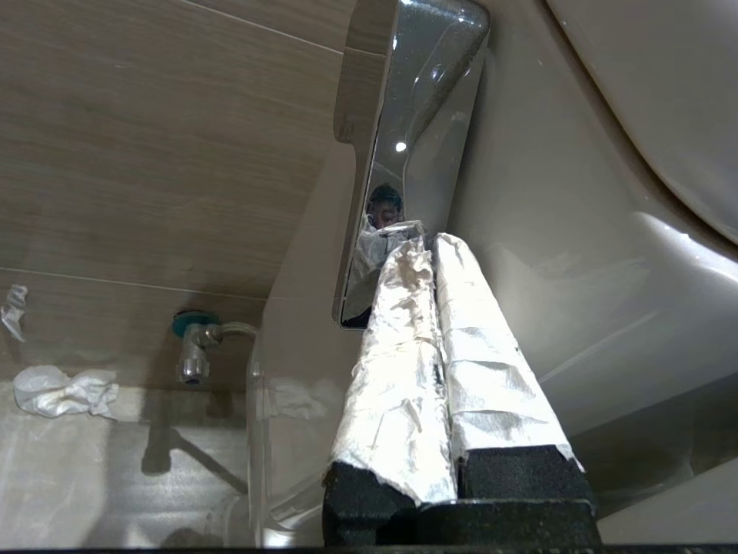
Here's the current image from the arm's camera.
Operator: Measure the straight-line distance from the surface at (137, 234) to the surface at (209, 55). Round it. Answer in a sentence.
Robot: A straight line from the surface at (137, 234) to the surface at (209, 55) would be 0.19 m long.
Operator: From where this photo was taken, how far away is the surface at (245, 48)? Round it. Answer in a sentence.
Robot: In this image, the depth of the surface at (245, 48) is roughly 0.31 m.
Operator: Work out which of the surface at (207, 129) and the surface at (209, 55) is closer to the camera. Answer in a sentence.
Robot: Weighing the surface at (207, 129) against the surface at (209, 55) for camera distance, the nearer is the surface at (209, 55).
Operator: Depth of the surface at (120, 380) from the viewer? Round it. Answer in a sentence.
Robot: The photo places the surface at (120, 380) at a depth of 0.66 m.
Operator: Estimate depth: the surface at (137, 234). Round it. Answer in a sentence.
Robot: Seen from the camera, the surface at (137, 234) lies at a depth of 0.44 m.
